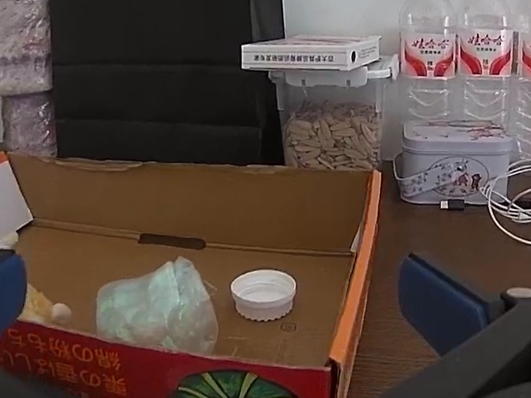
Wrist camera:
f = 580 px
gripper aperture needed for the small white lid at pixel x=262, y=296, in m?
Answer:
0.040 m
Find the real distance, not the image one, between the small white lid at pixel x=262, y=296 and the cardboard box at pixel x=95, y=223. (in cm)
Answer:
19.6 cm
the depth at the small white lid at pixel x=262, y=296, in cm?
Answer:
34.6 cm
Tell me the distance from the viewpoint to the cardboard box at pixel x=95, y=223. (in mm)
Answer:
488 mm
